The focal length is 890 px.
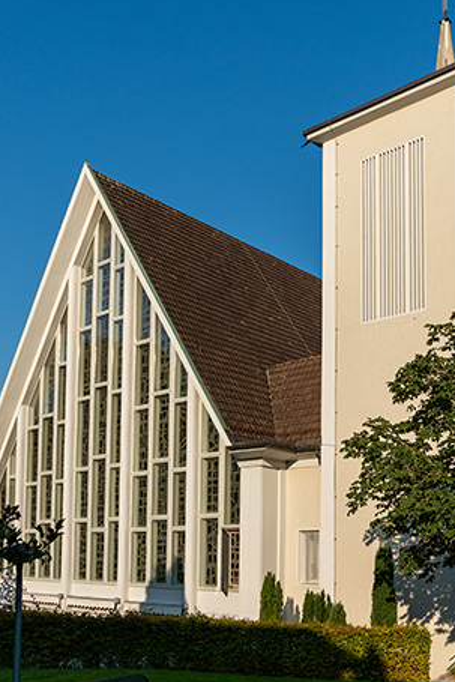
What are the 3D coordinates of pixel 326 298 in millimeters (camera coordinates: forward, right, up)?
(22395, 2511, 1082)

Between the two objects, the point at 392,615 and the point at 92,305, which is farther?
the point at 92,305

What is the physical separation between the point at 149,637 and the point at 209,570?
157 inches

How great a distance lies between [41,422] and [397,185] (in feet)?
43.6

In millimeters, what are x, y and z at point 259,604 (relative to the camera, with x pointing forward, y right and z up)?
(20333, 729, -6116)

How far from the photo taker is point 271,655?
1664 centimetres

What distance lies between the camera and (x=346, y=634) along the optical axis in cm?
1622

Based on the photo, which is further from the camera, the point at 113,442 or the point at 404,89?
the point at 113,442

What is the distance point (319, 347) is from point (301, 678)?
46.9 ft

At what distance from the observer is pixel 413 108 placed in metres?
21.3

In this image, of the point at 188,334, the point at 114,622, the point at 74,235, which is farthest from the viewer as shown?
the point at 74,235

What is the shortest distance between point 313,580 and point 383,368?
538 cm

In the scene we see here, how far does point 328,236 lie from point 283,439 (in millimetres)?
5364

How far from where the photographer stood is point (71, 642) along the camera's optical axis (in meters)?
18.9

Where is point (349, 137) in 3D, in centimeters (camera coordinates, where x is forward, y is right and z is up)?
(2274, 311, 520)

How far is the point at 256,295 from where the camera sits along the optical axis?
94.8ft

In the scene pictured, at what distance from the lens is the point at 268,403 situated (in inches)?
946

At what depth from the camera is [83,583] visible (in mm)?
24961

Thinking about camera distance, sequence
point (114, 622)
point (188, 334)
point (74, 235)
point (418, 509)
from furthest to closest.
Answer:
point (74, 235) > point (188, 334) > point (114, 622) > point (418, 509)

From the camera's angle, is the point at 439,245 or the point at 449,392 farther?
the point at 439,245

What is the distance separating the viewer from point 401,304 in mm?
20717

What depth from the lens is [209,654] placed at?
1734 centimetres

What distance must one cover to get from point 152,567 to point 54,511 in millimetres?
4751
